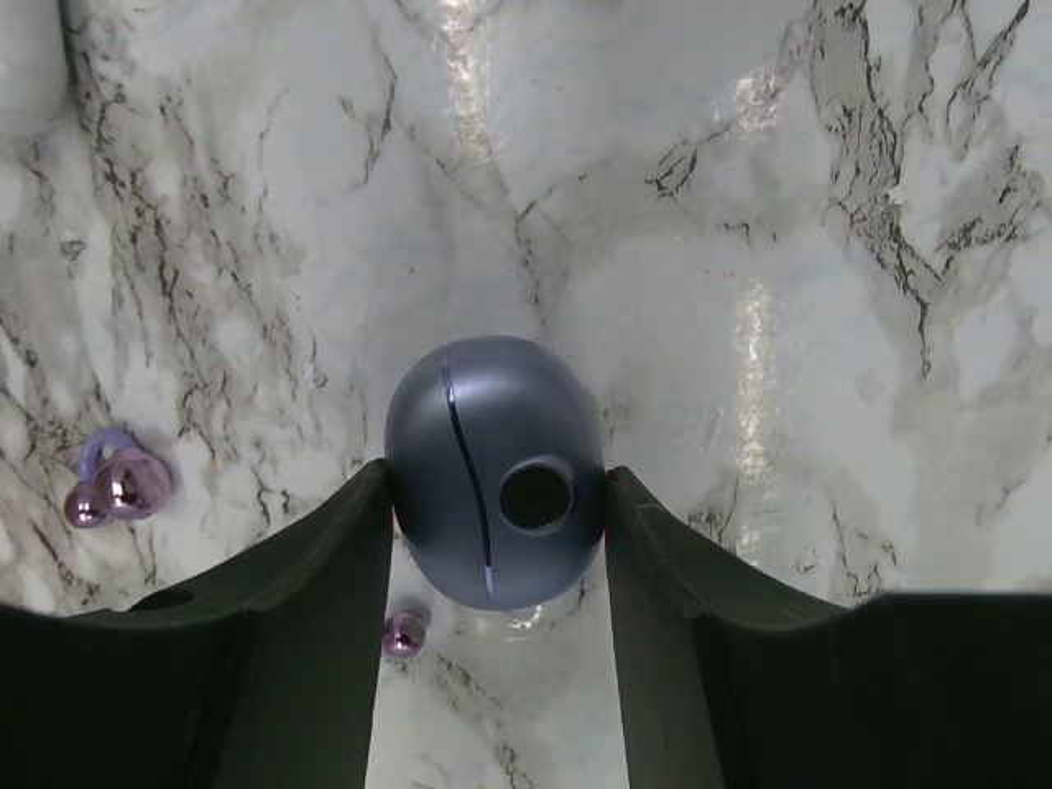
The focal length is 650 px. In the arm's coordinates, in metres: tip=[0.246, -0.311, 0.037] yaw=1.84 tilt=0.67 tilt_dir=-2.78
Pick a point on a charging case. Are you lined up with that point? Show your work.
Charging case: pixel (477, 444)
Spot straight below the gripper: (502, 483)
Error right in the image ~ -0.002 m
Error up in the image ~ 0.015 m
Image right, in the arm's axes = (cos(yaw), sin(yaw)) = (cos(1.84), sin(1.84)) = (-0.266, 0.964)
Image up, in the arm's axes = (-sin(yaw), cos(yaw)) = (-0.964, -0.266)
Move = error right * image right + error up * image up = -0.002 * (-0.266, 0.964) + 0.015 * (-0.964, -0.266) = (-0.014, -0.006) m
New position = tip + move = (0.246, -0.311) + (-0.014, -0.006) = (0.232, -0.317) m
Distance to move = sqrt((-0.014)**2 + (-0.006)**2) = 0.015 m
Lined up (within 0.02 m)? 0.015 < 0.02, so yes
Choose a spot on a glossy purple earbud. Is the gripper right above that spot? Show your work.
Glossy purple earbud: pixel (115, 485)
Spot straight below the gripper: (502, 483)
Error right in the image ~ -0.099 m
Error up in the image ~ -0.004 m
Image right, in the arm's axes = (cos(yaw), sin(yaw)) = (cos(1.84), sin(1.84)) = (-0.266, 0.964)
Image up, in the arm's axes = (-sin(yaw), cos(yaw)) = (-0.964, -0.266)
Move = error right * image right + error up * image up = -0.099 * (-0.266, 0.964) + (-0.004) * (-0.964, -0.266) = (0.030, -0.094) m
New position = tip + move = (0.246, -0.311) + (0.030, -0.094) = (0.276, -0.405) m
Distance to move = sqrt(0.030**2 + (-0.094)**2) = 0.099 m
Lined up (within 0.02 m)? 0.099 >= 0.02, so no
